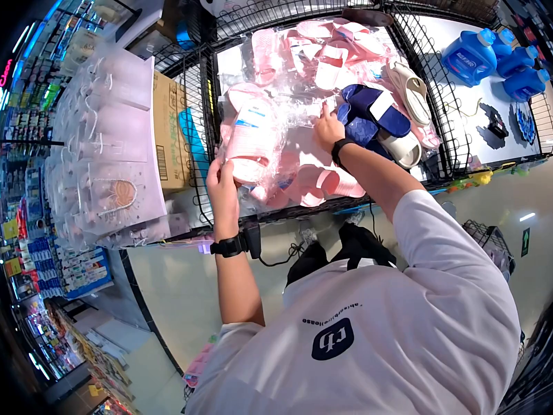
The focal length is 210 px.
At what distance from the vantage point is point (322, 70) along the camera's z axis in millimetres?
577

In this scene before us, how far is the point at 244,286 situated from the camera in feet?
1.307

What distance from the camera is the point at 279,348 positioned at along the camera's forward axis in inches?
9.60

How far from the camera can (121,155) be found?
0.454 m

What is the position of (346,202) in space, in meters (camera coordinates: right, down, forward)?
(0.244, -0.017, 0.711)

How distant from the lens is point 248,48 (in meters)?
0.686

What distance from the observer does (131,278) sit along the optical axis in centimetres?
212.3

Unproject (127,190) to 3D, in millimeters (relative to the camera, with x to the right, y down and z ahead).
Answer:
(-384, -42, 448)

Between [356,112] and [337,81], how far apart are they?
0.132 m

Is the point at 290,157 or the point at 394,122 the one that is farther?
the point at 290,157

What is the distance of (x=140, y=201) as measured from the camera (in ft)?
1.638

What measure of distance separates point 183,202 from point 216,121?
0.365 metres

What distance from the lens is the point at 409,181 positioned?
0.299m

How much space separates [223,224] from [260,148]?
0.161m

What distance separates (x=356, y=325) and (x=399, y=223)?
0.538 ft

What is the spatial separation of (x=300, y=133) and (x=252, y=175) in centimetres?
38.9

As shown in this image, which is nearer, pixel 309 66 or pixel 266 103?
pixel 266 103

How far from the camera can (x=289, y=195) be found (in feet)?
2.272

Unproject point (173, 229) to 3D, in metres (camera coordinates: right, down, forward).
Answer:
(-0.397, 0.085, 0.749)

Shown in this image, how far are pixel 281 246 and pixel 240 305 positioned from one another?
1.149 m
